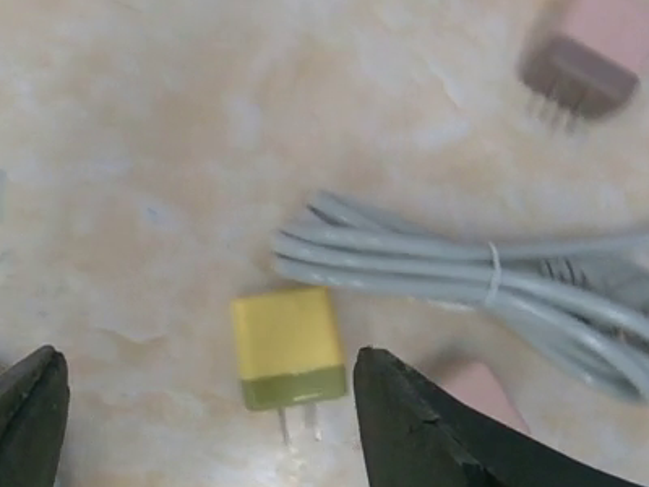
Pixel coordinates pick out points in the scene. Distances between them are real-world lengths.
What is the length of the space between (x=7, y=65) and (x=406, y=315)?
20.4 centimetres

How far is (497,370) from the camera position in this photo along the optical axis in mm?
312

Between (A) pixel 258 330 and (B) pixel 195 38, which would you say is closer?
(A) pixel 258 330

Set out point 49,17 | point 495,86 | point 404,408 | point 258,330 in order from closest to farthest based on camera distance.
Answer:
point 404,408, point 258,330, point 49,17, point 495,86

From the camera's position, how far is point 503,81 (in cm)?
32.8

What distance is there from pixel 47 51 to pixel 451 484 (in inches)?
10.67

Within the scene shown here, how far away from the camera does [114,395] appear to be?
28.3cm

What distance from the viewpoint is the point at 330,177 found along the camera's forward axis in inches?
12.18

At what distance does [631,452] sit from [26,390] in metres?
0.283

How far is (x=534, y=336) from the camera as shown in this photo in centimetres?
30.5

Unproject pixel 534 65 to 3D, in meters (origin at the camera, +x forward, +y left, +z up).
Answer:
(0.322, -0.090, 0.077)

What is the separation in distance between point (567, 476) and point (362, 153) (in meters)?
0.239

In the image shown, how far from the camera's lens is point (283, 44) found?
31.3cm

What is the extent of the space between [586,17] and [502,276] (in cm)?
11.8

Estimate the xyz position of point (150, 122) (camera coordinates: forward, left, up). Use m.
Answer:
(0.299, 0.076, 0.052)

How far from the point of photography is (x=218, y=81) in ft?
1.004

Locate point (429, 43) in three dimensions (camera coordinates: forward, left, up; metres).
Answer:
(0.324, -0.045, 0.089)

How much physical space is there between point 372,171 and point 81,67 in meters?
0.134

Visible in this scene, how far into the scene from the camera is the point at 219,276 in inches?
11.67

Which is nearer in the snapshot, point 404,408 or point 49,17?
point 404,408

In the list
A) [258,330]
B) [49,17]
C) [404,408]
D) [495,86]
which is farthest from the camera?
[495,86]

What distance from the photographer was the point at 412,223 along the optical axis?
1.009ft

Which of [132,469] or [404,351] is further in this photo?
[404,351]
